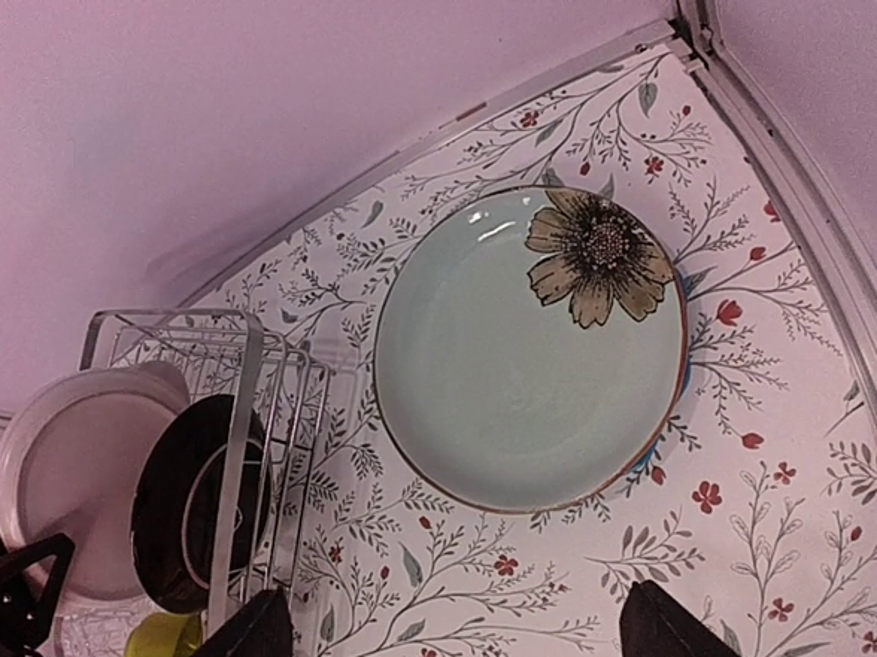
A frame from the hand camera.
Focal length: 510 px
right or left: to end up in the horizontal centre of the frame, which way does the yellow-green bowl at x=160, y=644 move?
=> right
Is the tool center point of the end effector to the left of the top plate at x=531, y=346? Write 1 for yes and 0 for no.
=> 1
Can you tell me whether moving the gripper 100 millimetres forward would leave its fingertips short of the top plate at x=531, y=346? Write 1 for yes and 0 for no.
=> 1
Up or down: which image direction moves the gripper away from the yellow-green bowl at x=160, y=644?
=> up
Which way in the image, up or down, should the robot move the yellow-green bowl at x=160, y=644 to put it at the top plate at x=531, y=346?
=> up
